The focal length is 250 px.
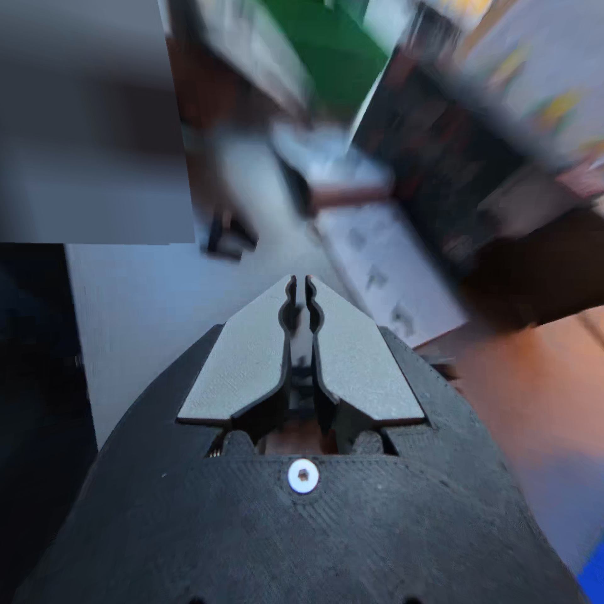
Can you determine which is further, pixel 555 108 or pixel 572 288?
pixel 555 108

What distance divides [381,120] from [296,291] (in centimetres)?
33.0

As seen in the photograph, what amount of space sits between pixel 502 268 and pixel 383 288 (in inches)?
5.76

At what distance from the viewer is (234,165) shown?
0.299 m

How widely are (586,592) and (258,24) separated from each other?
0.527m

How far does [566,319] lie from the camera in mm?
356

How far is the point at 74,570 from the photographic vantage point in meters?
0.040

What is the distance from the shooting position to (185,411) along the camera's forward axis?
6.5cm

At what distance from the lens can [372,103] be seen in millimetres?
336

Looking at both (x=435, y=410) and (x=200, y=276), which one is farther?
(x=200, y=276)

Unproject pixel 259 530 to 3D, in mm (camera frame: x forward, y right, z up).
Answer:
(43, -7, -39)

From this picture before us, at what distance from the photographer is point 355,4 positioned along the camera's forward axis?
43.5cm

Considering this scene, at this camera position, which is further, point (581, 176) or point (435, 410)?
point (581, 176)

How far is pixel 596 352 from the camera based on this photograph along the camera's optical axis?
0.346m

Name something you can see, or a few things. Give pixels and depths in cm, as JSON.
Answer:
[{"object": "green bin", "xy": [327, 49], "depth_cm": 34.8}, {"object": "booklet", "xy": [376, 261], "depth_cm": 29.5}]

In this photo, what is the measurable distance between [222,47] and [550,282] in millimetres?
397

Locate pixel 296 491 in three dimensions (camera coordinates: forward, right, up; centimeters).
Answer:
(4.9, -0.1, -3.6)

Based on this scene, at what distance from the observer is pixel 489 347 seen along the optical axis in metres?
0.291
